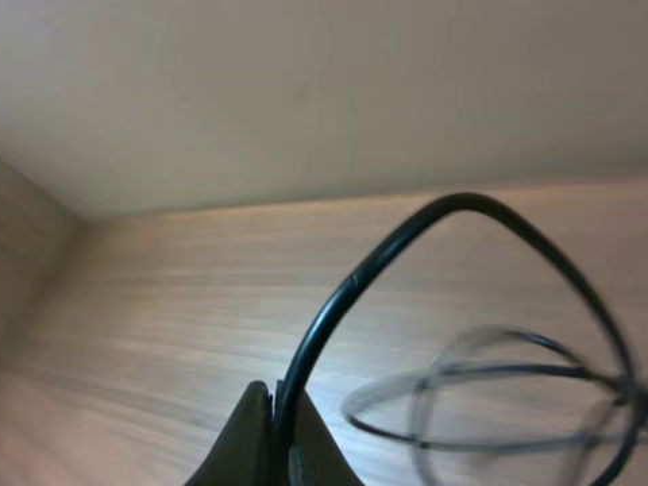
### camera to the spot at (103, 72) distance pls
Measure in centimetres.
40.6cm.

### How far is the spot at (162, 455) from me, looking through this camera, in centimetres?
37.2cm.

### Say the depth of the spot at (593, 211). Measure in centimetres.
32.2cm.

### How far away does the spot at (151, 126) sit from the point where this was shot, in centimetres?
45.8cm.

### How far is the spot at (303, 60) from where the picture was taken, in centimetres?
33.2cm.

